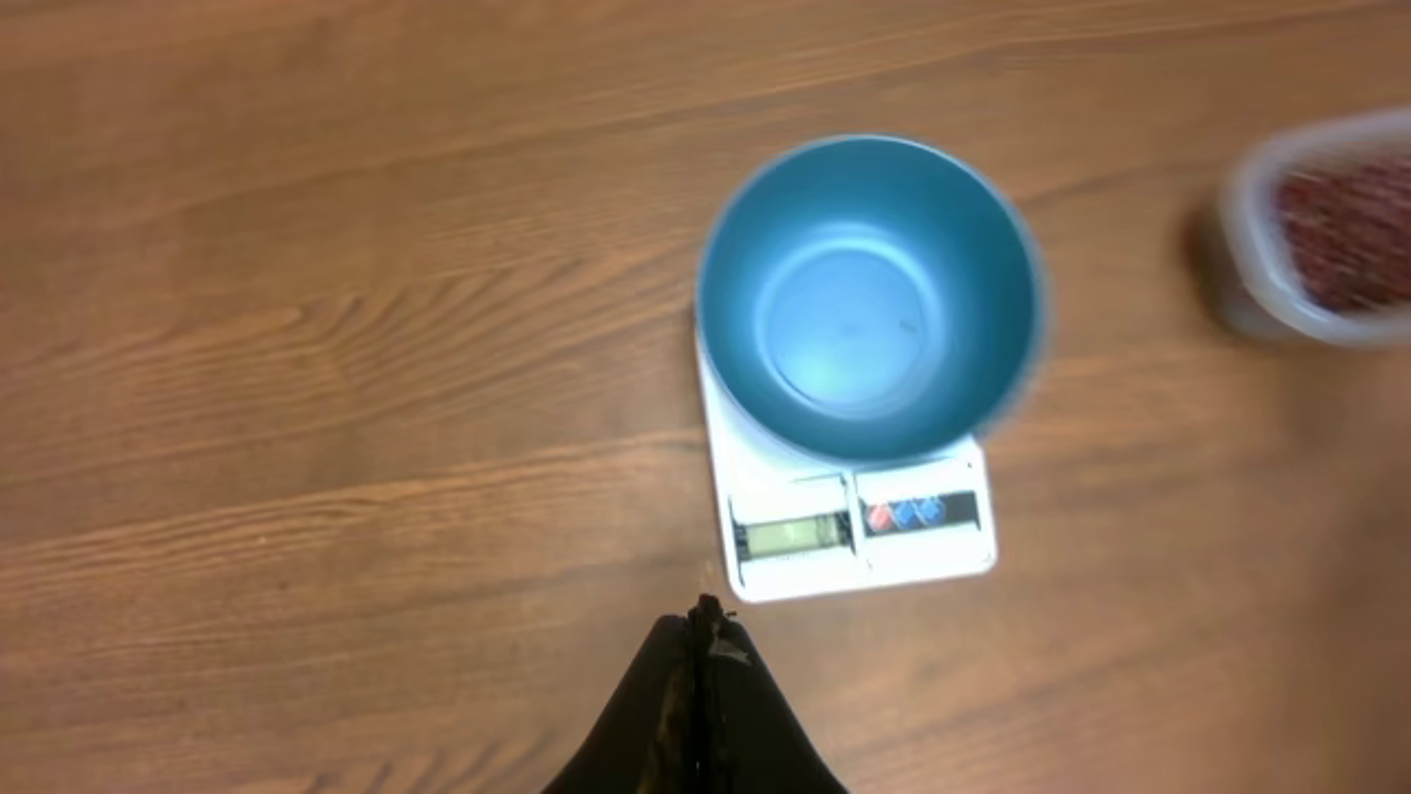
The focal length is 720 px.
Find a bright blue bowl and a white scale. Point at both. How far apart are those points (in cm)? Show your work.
Bright blue bowl: at (869, 290), depth ≈ 42.0 cm
White scale: at (834, 528), depth ≈ 41.1 cm
Difference in the image plane ≈ 14.0 cm
Depth difference = 42.0 − 41.1 = 0.9 cm
Distance = √(difference in the image plane² + depth difference²) = √(14.0² + 0.9²) = 14.0 cm
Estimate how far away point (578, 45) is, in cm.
48.6
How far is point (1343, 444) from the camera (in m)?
0.429
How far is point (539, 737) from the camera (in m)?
0.413
